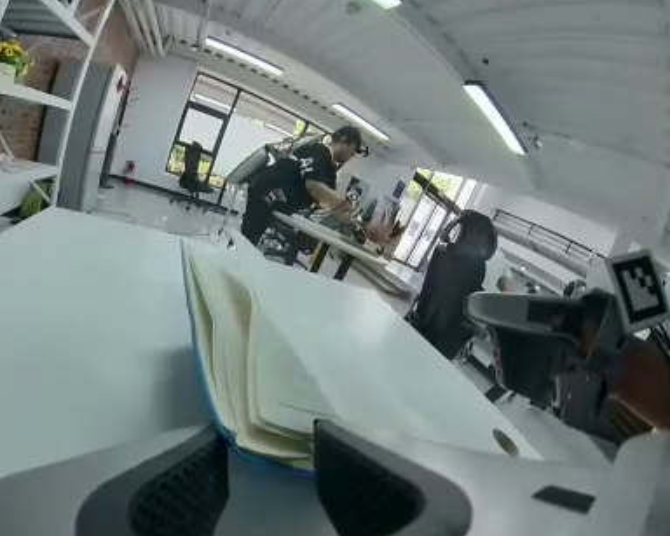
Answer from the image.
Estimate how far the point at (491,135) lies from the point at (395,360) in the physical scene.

405.5 centimetres

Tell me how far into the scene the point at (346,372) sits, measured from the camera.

31.6 centimetres

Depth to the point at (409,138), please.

449.9 centimetres

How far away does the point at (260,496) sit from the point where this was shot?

12.8 centimetres

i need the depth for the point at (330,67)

342.7 centimetres

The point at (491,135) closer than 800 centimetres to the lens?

Yes

